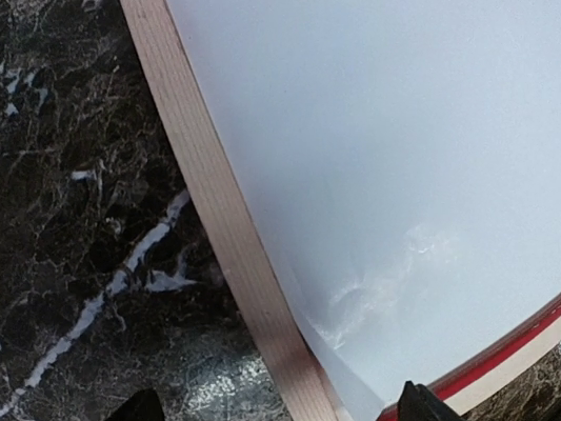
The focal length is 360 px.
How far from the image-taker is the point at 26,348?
127 millimetres

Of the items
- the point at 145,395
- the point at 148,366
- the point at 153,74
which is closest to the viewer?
the point at 145,395

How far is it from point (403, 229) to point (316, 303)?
4.7cm

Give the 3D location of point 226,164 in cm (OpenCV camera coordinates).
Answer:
(-1.8, -1.5, 11.8)

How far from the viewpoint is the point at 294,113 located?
0.14 m

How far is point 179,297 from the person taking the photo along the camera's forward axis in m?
0.14

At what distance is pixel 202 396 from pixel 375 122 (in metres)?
0.14

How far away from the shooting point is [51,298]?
0.422ft

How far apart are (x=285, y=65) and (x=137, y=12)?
0.06 metres

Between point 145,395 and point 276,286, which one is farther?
point 276,286

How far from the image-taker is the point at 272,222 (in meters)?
0.14

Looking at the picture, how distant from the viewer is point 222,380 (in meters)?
0.14

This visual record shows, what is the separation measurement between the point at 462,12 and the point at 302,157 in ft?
0.38

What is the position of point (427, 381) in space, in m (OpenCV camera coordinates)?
(0.071, 0.081, 0.150)

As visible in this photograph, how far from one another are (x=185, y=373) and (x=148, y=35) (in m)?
0.13

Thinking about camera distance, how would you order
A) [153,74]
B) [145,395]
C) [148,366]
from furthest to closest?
[148,366] → [153,74] → [145,395]

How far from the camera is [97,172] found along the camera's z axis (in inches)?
5.14

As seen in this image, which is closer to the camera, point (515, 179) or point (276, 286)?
point (276, 286)

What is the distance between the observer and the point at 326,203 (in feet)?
0.47

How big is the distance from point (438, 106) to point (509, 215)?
2.48 inches

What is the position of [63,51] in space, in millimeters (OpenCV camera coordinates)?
(-93, -70, 126)

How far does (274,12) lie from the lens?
0.445 ft
